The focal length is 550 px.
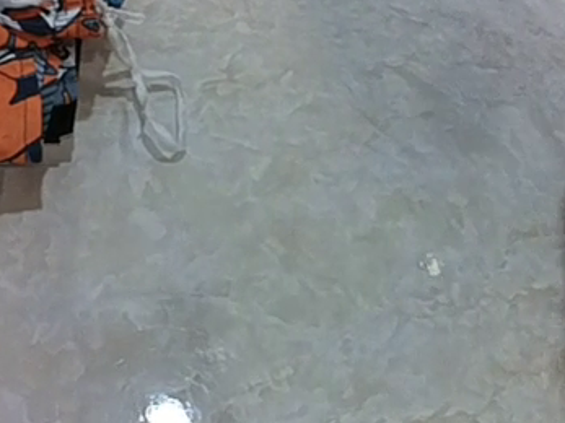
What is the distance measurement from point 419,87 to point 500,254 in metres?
0.169

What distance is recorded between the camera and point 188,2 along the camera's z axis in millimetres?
458

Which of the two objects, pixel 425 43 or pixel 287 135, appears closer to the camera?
pixel 287 135

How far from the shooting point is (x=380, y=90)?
45.5 cm

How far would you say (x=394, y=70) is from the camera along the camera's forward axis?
18.73 inches

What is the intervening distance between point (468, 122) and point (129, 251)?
30.7cm

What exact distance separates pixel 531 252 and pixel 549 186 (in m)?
0.082

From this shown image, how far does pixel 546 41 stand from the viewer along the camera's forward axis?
1.926 ft

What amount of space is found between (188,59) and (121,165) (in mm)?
115

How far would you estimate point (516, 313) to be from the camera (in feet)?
1.200

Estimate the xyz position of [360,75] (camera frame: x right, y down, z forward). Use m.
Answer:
(0.066, -0.116, 0.459)

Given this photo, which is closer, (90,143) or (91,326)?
(91,326)

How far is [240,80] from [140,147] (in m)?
0.102

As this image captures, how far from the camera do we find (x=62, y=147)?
0.349 meters

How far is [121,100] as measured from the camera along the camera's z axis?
382 millimetres

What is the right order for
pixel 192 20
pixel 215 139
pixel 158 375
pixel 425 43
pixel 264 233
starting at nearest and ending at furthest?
pixel 158 375
pixel 264 233
pixel 215 139
pixel 192 20
pixel 425 43

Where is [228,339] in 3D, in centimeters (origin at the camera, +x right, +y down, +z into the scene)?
(-3.1, 7.3, 30.9)

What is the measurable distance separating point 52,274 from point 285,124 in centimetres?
19.9

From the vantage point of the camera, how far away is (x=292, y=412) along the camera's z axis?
294 mm

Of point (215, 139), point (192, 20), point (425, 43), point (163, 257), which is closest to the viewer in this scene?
point (163, 257)

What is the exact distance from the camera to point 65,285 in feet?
0.985

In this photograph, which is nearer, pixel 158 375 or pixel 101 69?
pixel 158 375

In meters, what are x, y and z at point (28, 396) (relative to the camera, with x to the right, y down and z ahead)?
(-0.134, 0.098, 0.262)
